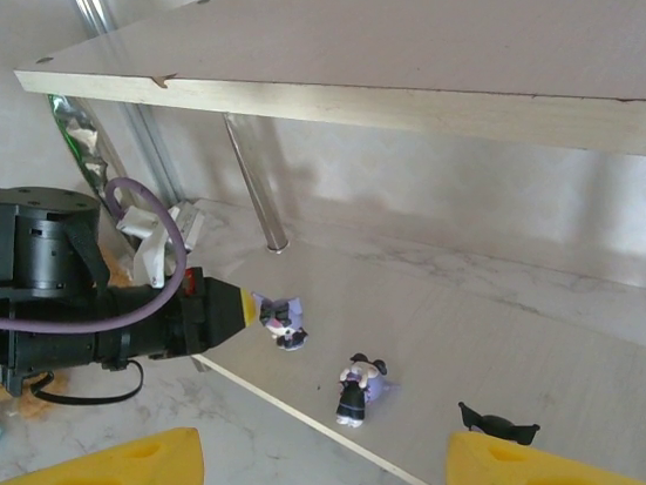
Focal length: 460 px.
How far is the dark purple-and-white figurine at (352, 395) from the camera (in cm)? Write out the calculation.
Actual span ≈ 5.8 cm
Opposite edges: (336, 414), (383, 361)
Apparent span = √((383 − 336)² + (414 − 361)²) = 71 px
Distance = focal length × actual span / apparent span = 460 × 5.8 / 71 = 37.6 cm
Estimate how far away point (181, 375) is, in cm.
54.5
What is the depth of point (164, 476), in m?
0.074
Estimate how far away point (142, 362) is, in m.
0.574
